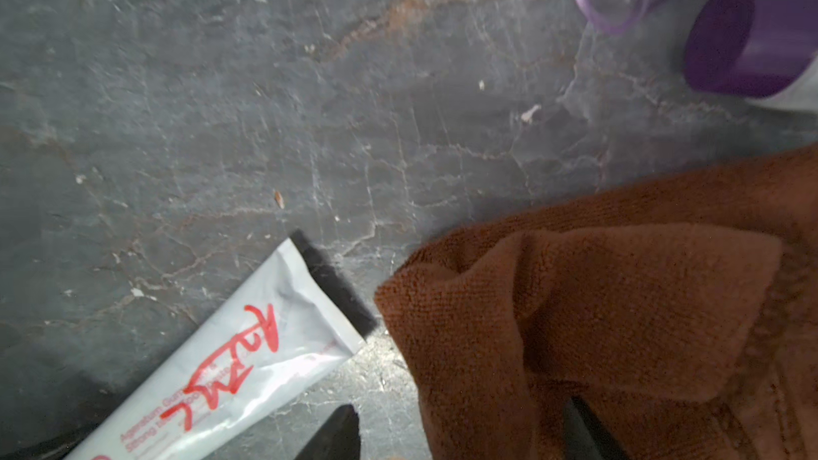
If something struck the brown cloth at pixel [668, 300] on its right as seen in the photo, would the brown cloth at pixel [668, 300] move toward the middle or the edge of the frame? Return JSON.
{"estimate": "the middle"}

If the image centre were the origin and the x-axis pointed left, would the toothpaste tube at pixel [278, 335]'s x value be negative or positive? Return JSON.
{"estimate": "positive"}

If one arm comes in from the left edge of the photo and another from the right, which arm is nearer to the toothpaste tube at pixel [278, 335], right or left? Return JSON.
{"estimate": "left"}

